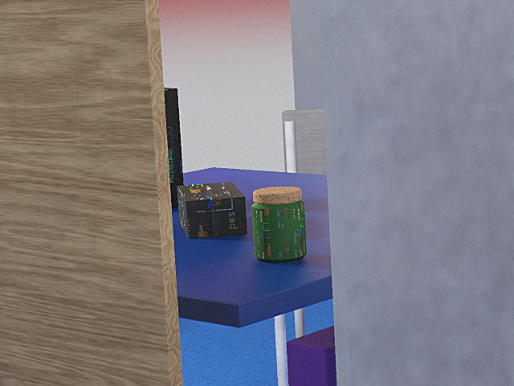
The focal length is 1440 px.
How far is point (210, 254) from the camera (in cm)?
202.0
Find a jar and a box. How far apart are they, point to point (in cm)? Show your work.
Jar: pixel (279, 224), depth ~ 191.9 cm
Box: pixel (211, 210), depth ~ 214.9 cm
Offset in the image plane ~ 9.9 cm
Depth offset = 214.9 - 191.9 = 23.0 cm
Total distance = sqrt(offset in the image plane**2 + depth offset**2) = sqrt(9.9**2 + 23.0**2) = 25.0 cm
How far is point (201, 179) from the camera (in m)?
2.769
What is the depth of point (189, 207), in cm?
214.4
